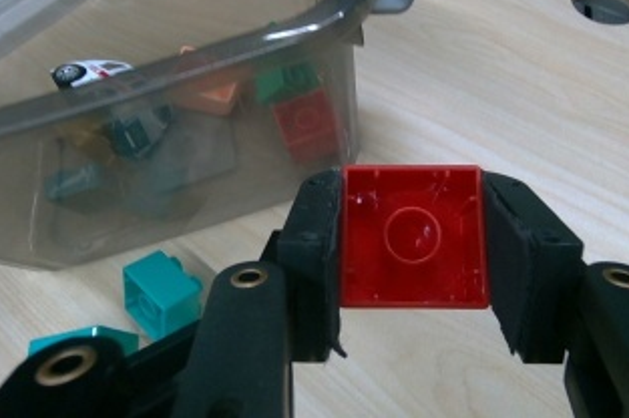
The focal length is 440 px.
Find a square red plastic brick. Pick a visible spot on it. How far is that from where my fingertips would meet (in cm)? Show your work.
Where the fingertips would meet: at (407, 202), depth ≈ 11.2 cm
Square red plastic brick: at (412, 228), depth ≈ 9.6 cm
Ahead = object depth − fingertip depth = 9.6 − 11.2 = -1.6 cm
Right of the fingertips ≈ 0.0 cm
Down from the fingertips ≈ 0.5 cm
Straight-line distance = √(ahead² + right² + down²) = √((-1.6)² + 0.0² + 0.5²) = 1.7 cm
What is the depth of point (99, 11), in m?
0.340
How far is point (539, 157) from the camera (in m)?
0.244
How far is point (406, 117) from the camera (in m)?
0.266
